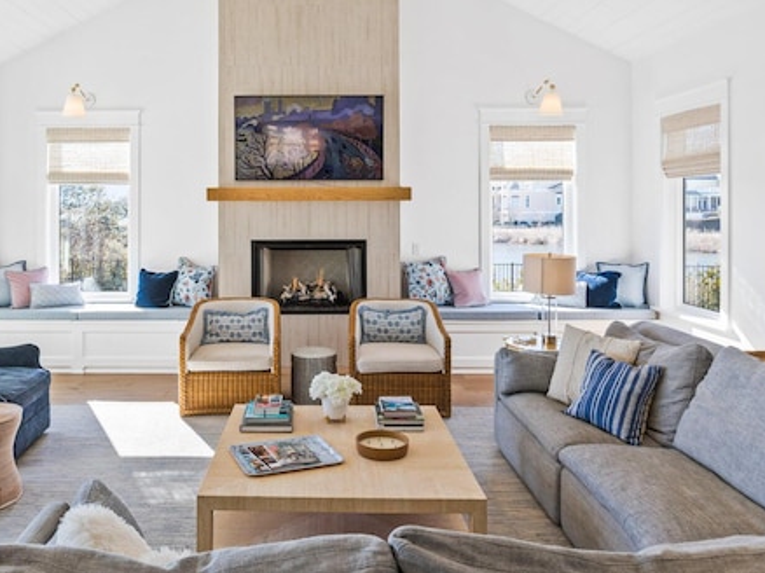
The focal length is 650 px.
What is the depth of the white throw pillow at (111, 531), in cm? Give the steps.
Endpoints: (57, 528), (191, 554)
True size ≈ 28.7 cm
Size in the image = √((191 - 57)² + (554 - 528)²) = 136 px
Distance from the camera = focal length × true size / size in the image = 650 × 28.7 / 136 = 137.2 cm
